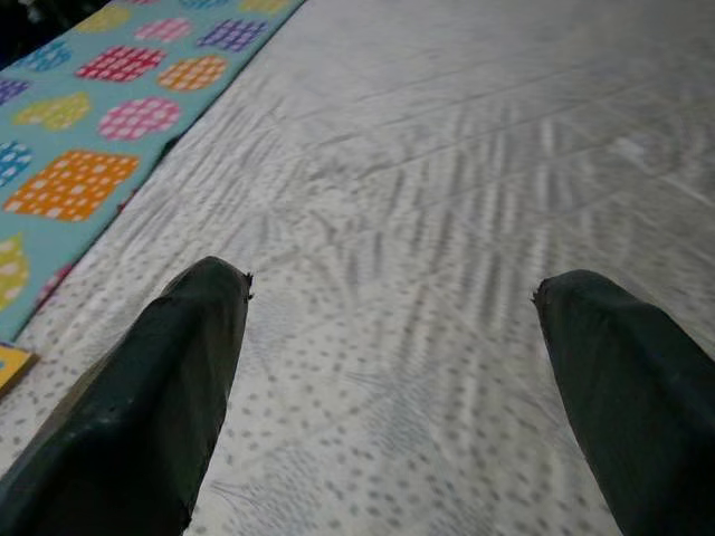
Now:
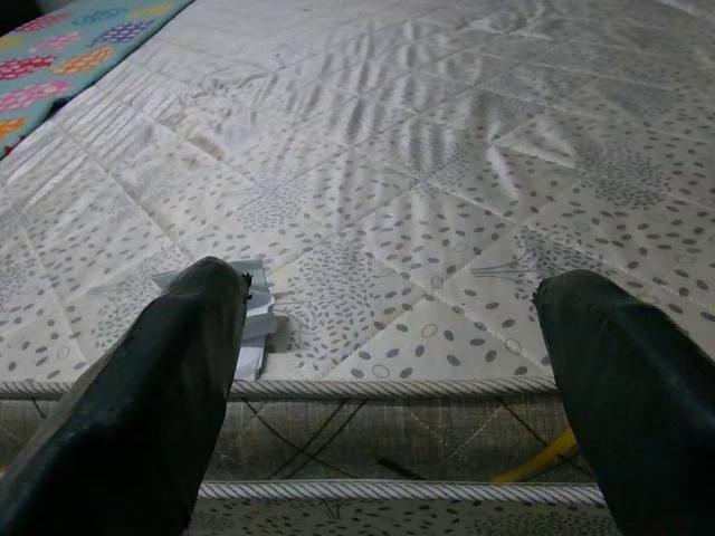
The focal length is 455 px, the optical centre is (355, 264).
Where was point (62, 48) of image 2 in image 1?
[169, 42]
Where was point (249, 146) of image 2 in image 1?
[374, 297]
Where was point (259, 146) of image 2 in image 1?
[385, 301]
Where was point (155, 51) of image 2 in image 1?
[267, 78]
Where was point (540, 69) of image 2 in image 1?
[697, 263]
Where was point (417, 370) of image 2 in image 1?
out of view
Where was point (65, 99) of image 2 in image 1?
[176, 138]
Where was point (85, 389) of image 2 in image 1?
on the gripper
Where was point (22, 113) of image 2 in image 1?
[133, 148]
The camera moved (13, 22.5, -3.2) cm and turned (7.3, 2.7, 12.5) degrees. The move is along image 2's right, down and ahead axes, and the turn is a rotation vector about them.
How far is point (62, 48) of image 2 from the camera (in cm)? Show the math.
In image 1: (169, 42)
Lens distortion: small
Corrected for the turn = (169, 42) rotated by (-7.3, -2.7, -12.5) degrees = (116, 151)
Parallax in y = 151 - 48 = 103 px
Pixels from centre = 151 - 264 = -113 px
Depth = (focal length · move down - pixels from centre · move ahead) / parallax = (455 · 22.5 - (-113) · (-3.2)) / 103 = (10237.5 - 361.6) / 103 = 9875.9 / 103 = 95.9 cm
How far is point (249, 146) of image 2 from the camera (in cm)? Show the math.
In image 1: (374, 297)
Lens distortion: small
Corrected for the turn = (374, 297) rotated by (-7.3, -2.7, -12.5) degrees = (366, 353)
Parallax in y = 353 - 146 = 207 px
Pixels from centre = 353 - 264 = 89 px
Depth = (focal length · move down - pixels from centre · move ahead) / parallax = (455 · 22.5 - 89 · (-3.2)) / 207 = (10237.5 - (-284.8)) / 207 = 10522.3 / 207 = 50.8 cm
